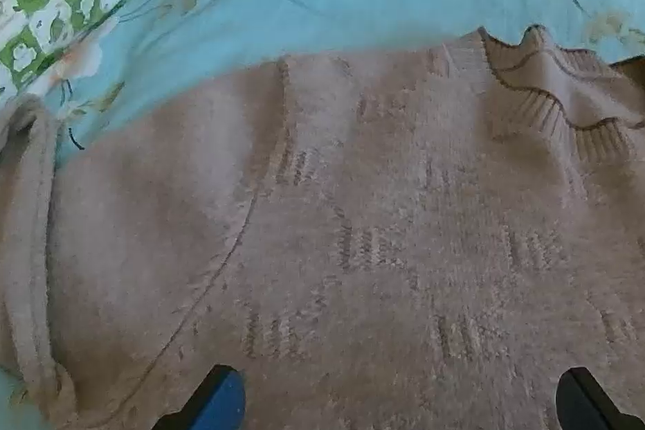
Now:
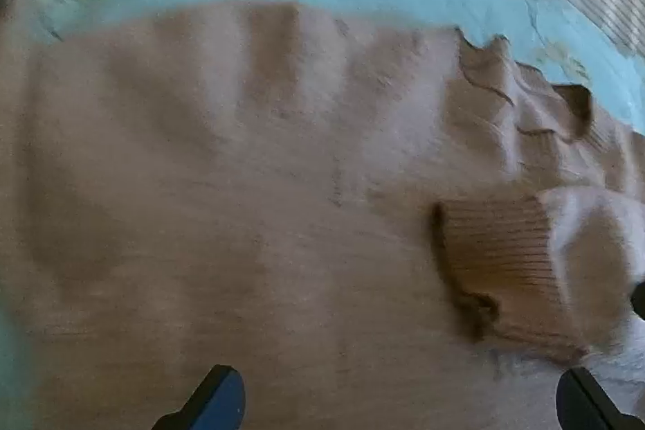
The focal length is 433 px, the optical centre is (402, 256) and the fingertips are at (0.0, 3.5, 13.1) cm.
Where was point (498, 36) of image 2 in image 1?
[532, 26]
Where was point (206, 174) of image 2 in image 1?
[205, 263]
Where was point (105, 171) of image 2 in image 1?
[114, 276]
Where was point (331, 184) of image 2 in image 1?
[340, 247]
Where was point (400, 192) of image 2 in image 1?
[425, 238]
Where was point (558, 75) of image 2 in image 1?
[617, 50]
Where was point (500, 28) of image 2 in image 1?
[537, 16]
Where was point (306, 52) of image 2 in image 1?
[302, 106]
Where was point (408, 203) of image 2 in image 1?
[435, 249]
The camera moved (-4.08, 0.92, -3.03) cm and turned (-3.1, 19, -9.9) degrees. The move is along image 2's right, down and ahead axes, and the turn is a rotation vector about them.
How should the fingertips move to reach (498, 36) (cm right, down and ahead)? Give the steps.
In image 1: (532, 26)
Lens distortion: too large to triangulate
Estimated depth ~ 27.7 cm
Right of the camera ~ 6.9 cm
Down from the camera ~ -15.8 cm
Offset = (right, down, depth) - fingertips = (6.9, -15.8, 27.7) - (0.0, 3.5, 13.1) = (6.9, -19.3, 14.6) cm
Is that point where the fingertips would close? no
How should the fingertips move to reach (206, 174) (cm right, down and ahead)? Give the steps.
In image 1: (205, 263)
Lens distortion: noticeable, but triangulation still works here
Corrected for the turn = (205, 263) rotated by (3.1, -19, 9.9) degrees = (-4, 181)
Disparity in x = -4 - 206 = -210 px
Pixels from centre = -4 - 402 = -406 px
Depth = (focal length * move right - pixels from centre * move ahead) / disparity = (433 * (-4.08) - (-406) * (-3.03)) / (-210) = (-1766.64 - 1230.18) / (-210) = -2996.82 / (-210) = 14.3 cm
Right of the camera ~ -7.1 cm
Down from the camera ~ -3.0 cm
Offset = (right, down, depth) - fingertips = (-7.1, -3.0, 14.3) - (0.0, 3.5, 13.1) = (-7.1, -6.5, 1.2) cm
Is that point where the fingertips would close? no
